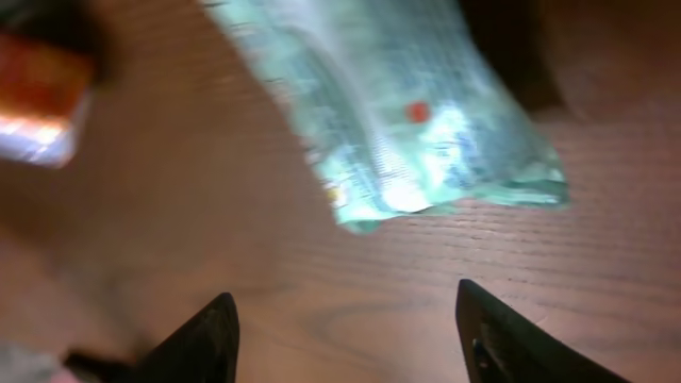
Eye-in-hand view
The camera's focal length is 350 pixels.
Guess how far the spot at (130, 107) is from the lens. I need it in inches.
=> Around 7.0 inches
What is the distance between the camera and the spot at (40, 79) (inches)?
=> Around 5.6 inches
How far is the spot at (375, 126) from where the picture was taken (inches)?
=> Around 4.0 inches
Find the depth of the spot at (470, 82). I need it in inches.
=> Around 3.6 inches
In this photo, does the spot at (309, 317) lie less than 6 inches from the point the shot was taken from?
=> No
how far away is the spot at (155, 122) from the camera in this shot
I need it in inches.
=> Around 7.0 inches
